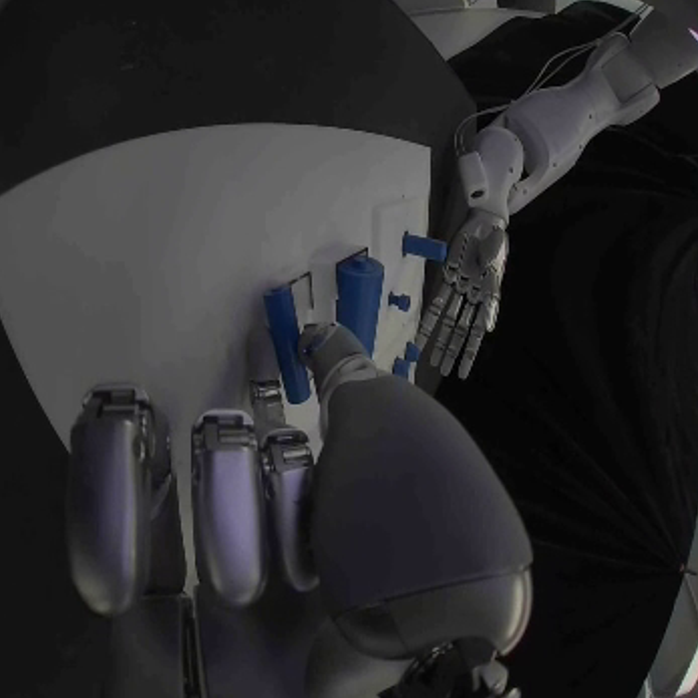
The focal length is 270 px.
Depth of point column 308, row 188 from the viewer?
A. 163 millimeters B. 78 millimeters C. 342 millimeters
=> A
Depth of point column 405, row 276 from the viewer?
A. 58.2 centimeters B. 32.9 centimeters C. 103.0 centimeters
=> B
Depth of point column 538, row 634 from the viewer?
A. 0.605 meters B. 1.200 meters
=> A
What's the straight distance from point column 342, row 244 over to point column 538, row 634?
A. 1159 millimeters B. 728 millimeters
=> A
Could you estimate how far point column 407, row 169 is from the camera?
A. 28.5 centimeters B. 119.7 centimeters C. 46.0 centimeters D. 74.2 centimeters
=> A
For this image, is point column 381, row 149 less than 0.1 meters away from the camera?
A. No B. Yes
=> A
